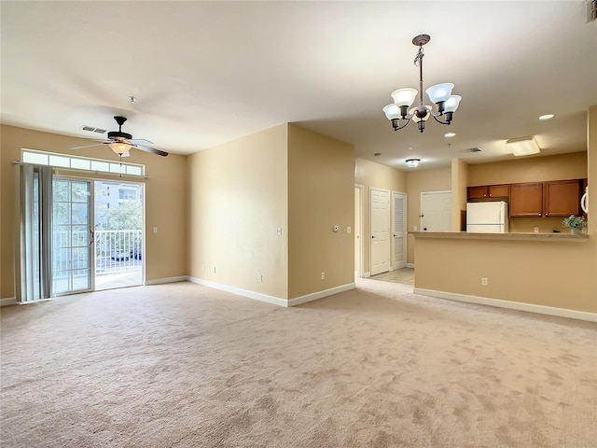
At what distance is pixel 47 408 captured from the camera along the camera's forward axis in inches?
81.9

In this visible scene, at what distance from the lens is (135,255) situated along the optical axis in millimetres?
7176

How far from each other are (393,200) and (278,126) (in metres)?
4.52

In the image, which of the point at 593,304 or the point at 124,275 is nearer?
the point at 593,304

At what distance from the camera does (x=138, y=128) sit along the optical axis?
4852 mm

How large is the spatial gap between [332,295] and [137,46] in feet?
14.3

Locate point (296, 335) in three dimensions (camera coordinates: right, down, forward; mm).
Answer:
(-26, 1263, 3400)

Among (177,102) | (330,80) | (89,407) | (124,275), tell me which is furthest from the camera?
(124,275)

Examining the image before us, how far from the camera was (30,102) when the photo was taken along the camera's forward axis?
148 inches

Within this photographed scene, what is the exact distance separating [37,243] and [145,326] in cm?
273

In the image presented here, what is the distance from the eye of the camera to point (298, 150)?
4723 millimetres

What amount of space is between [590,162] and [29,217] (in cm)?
812

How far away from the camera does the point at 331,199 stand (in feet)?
17.6

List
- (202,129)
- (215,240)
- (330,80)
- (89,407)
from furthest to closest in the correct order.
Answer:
(215,240) > (202,129) > (330,80) > (89,407)

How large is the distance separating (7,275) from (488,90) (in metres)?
7.16

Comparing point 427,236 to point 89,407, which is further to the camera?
point 427,236

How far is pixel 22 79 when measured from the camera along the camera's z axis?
10.4 ft

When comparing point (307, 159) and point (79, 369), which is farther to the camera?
point (307, 159)

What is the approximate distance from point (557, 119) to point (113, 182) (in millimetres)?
7568

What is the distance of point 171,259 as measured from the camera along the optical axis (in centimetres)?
664

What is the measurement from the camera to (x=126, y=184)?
6051 millimetres

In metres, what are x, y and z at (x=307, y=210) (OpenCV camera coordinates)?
(0.14, -0.22, 4.89)

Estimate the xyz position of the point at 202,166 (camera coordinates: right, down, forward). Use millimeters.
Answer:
(-2032, -1219, 6379)
